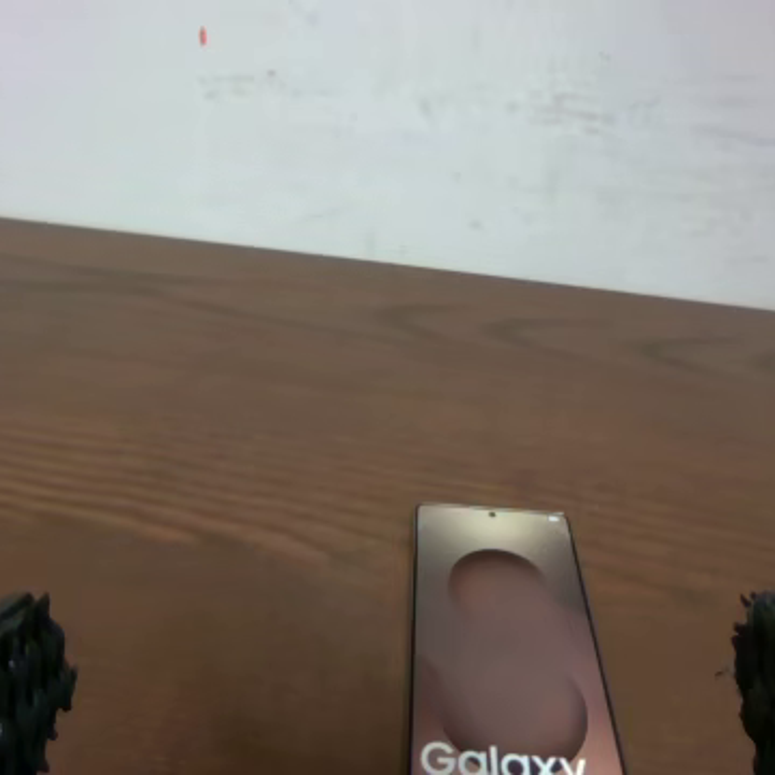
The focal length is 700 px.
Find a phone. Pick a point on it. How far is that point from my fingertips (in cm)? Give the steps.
Where the fingertips would meet: at (390, 636), depth ≈ 9.5 cm
Phone: at (509, 685), depth ≈ 26.4 cm
Ahead = object depth - fingertip depth = 26.4 - 9.5 = 16.9 cm
Right of the fingertips ≈ 4.3 cm
Down from the fingertips ≈ 7.9 cm
Total distance = sqrt(ahead^2 + right^2 + down^2) = sqrt(16.9^2 + 4.3^2 + 7.9^2) = 19.1 cm
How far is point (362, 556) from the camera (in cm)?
32.4
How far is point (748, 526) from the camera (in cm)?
36.7
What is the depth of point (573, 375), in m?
0.484
